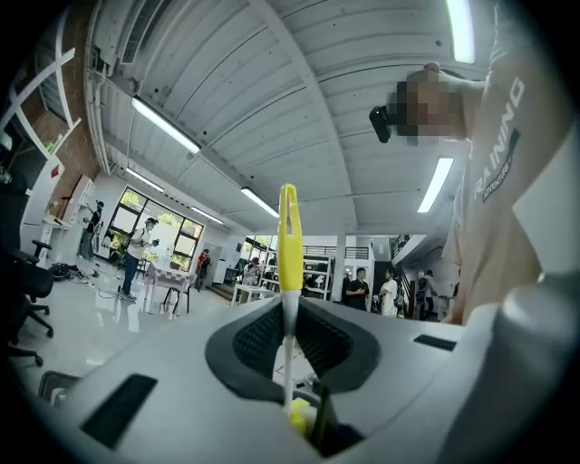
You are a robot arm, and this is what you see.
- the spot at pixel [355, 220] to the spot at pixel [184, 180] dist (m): 4.52
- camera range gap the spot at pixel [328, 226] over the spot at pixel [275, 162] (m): 1.90
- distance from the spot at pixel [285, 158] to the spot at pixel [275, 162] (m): 0.22
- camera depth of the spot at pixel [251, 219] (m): 4.65
